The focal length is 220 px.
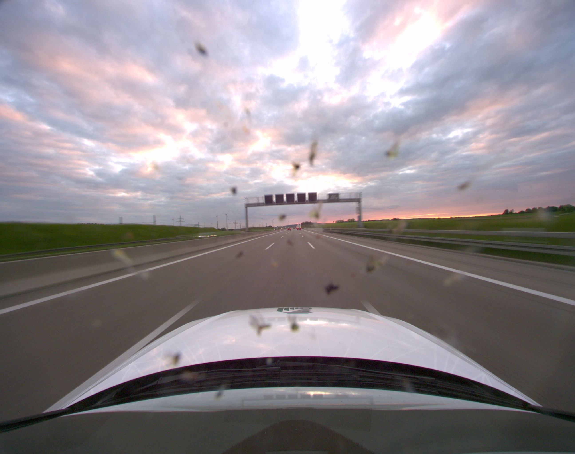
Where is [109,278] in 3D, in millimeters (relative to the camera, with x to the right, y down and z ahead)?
(-6213, 1794, 7345)

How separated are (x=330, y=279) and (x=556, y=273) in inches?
269

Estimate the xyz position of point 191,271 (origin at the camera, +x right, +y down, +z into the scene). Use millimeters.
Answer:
(-3902, 1746, 8384)

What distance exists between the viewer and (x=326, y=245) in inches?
738

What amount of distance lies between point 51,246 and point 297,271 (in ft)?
109

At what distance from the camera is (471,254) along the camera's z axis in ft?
34.7

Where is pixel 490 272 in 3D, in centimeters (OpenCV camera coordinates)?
(638, 149, 691)

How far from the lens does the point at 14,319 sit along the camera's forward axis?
3.97 metres

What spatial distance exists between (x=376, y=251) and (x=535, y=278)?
790cm

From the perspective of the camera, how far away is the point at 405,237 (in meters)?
17.0

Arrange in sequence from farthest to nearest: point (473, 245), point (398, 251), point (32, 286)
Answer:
point (398, 251) → point (473, 245) → point (32, 286)

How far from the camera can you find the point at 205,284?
6218mm

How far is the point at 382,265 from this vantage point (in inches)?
338

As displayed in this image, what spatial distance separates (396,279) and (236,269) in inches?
224

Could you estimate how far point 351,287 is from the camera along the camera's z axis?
5588 mm

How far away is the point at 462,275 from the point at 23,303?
11.5 meters

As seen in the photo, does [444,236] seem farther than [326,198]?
No

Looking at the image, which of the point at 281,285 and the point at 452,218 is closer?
the point at 281,285

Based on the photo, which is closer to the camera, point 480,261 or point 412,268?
point 412,268

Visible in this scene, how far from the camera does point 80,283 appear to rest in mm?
6788

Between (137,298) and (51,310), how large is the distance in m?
1.49

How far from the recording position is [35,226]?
27.4 metres

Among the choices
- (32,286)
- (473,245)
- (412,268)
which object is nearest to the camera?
(32,286)
